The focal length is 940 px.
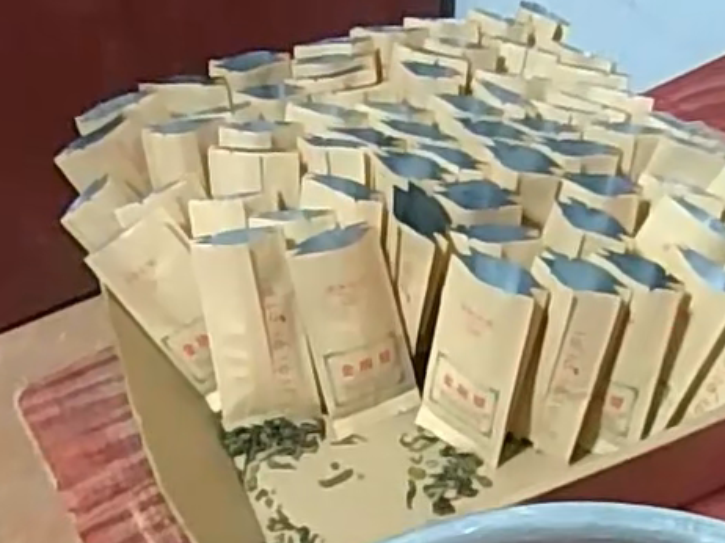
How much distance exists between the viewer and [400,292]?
49.3 cm

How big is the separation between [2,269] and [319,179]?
755 mm

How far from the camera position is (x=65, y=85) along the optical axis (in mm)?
1040

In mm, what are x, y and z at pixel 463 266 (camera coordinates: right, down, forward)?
(48, -3, 448)

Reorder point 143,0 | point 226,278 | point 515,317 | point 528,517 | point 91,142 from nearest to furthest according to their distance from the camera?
point 528,517 < point 515,317 < point 226,278 < point 91,142 < point 143,0

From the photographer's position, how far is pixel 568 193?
0.487 metres

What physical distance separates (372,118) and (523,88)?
0.322 ft

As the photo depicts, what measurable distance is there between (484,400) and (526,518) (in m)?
0.124

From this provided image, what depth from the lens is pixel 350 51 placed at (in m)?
0.593

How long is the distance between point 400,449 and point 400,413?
0.083 feet

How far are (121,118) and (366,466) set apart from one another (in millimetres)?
234

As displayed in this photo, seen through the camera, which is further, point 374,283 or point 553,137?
point 553,137

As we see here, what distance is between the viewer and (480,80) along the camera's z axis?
56.9 centimetres

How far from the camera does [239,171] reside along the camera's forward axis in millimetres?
523

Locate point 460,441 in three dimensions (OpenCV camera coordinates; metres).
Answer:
(0.053, 0.091, 0.500)

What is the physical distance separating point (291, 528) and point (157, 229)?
0.550ft

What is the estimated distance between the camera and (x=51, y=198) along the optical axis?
1.091 metres

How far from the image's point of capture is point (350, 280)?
471mm

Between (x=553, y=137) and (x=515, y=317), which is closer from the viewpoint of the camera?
(x=515, y=317)

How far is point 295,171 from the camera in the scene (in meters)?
0.519

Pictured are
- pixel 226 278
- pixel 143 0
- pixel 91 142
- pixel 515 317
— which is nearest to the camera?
pixel 515 317

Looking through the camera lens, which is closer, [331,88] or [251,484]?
[251,484]

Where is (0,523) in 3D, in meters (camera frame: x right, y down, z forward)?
(-0.404, 0.282, 1.063)
